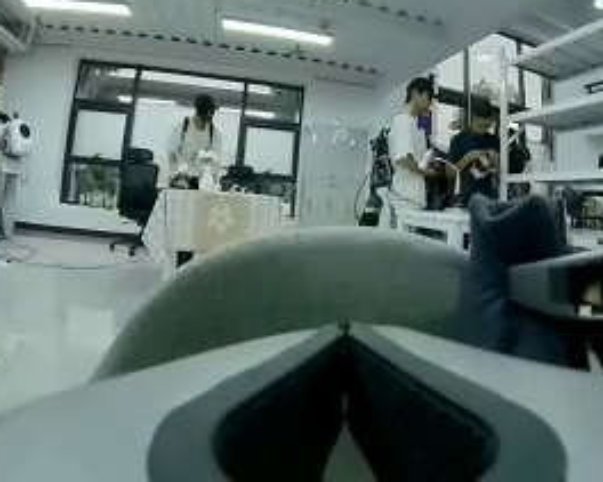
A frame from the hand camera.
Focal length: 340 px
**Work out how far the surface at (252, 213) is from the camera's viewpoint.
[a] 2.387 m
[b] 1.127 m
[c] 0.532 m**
a

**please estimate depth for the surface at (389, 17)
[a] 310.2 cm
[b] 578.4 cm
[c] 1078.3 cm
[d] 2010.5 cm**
a

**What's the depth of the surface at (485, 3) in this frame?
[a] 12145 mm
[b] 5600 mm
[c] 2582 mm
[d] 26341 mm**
c

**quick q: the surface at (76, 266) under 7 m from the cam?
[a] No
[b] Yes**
b

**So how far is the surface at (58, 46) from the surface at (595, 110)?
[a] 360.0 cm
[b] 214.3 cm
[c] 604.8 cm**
c

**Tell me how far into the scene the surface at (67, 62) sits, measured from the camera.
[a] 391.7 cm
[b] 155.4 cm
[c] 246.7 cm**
a

